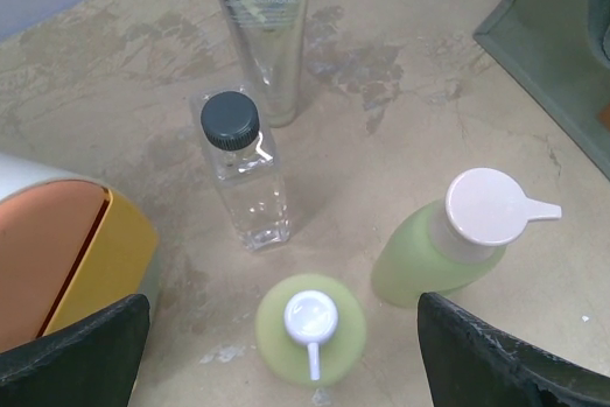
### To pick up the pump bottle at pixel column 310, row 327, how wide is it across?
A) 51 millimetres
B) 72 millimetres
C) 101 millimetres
B

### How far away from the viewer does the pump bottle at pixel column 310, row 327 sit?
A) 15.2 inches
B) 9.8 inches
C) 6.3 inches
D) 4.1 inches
B

